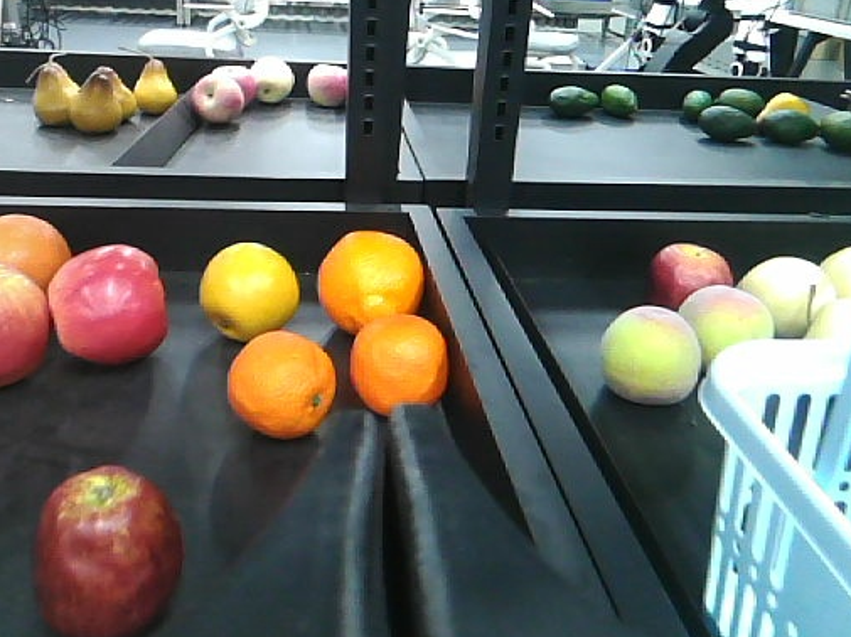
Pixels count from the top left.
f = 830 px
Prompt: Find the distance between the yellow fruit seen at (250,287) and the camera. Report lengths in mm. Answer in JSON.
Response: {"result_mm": 679}

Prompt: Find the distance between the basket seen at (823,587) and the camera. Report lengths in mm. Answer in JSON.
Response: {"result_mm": 326}

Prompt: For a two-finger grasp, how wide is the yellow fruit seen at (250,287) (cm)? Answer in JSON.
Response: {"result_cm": 8.0}

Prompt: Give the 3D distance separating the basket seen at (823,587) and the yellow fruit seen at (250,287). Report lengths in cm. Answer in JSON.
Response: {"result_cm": 46.1}

